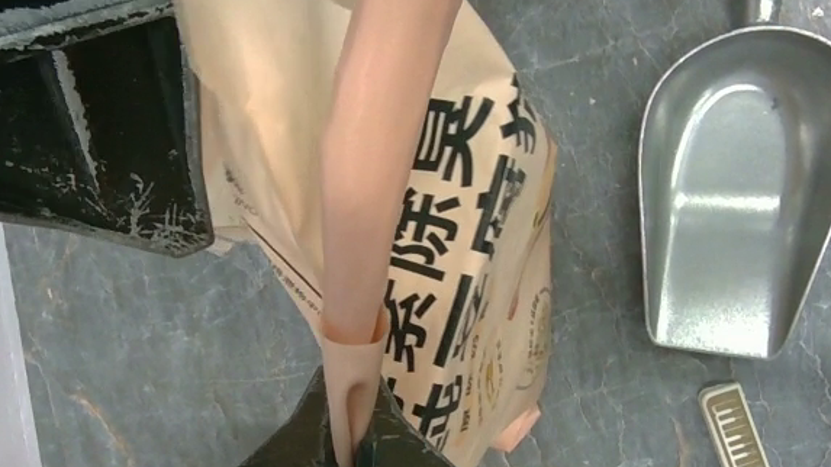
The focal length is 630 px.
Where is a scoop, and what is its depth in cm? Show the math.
Pixel: (751, 139)
Edge pixels: (677, 346), (790, 28)
Apparent size = √((790 − 677)² + (346 − 28)²) = 337 px
True size ≈ 13.9 cm
Depth = focal length × true size / apparent size = 630 × 13.9 / 337 = 26.0 cm
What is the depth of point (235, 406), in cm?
45.6
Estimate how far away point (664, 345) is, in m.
0.29
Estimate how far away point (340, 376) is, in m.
0.10
